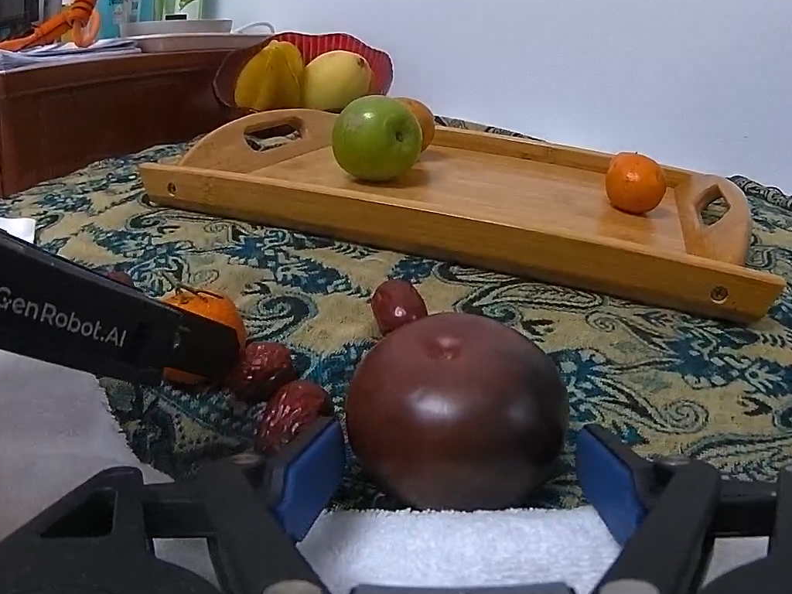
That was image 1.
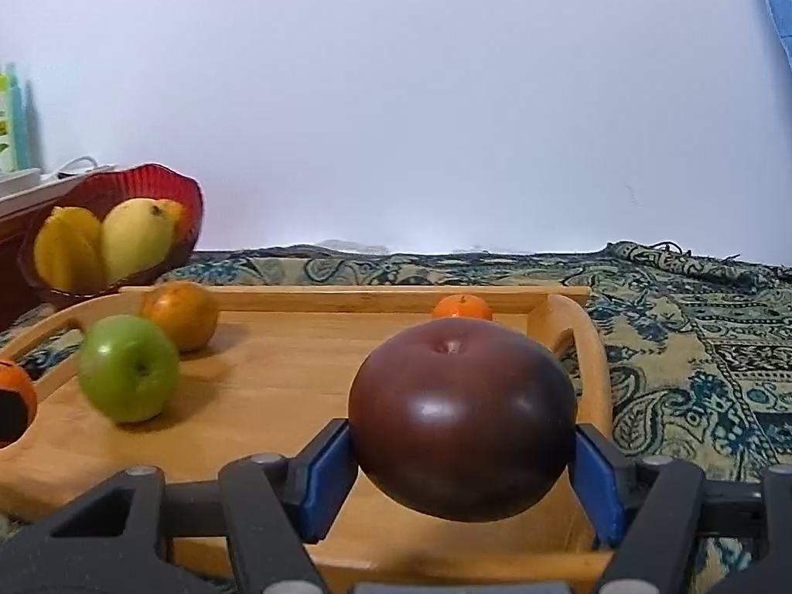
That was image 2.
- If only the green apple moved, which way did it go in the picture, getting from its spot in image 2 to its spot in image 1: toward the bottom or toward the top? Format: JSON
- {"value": "toward the top"}
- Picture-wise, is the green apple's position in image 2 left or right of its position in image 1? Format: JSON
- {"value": "left"}
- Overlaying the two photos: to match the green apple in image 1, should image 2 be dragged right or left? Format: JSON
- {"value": "right"}
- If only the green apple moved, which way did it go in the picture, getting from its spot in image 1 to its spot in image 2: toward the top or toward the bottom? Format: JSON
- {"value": "toward the bottom"}
